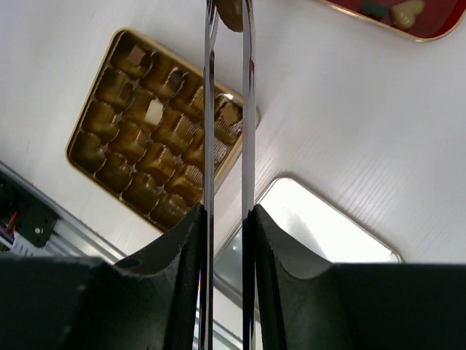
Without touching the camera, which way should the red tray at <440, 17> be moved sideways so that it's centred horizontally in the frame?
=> Left
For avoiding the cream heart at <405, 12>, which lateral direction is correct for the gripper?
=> Left
